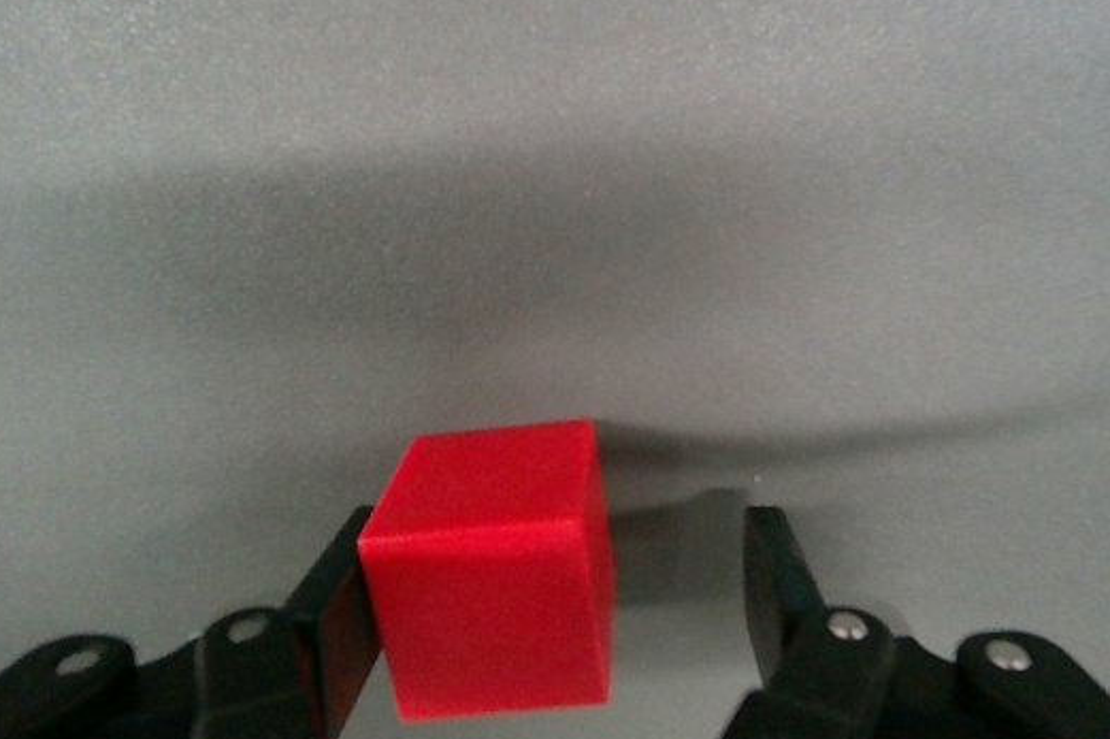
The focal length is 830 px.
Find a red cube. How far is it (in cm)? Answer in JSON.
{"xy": [484, 542], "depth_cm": 12.0}
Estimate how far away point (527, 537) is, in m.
0.120
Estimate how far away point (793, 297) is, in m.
0.147
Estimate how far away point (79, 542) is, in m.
0.161
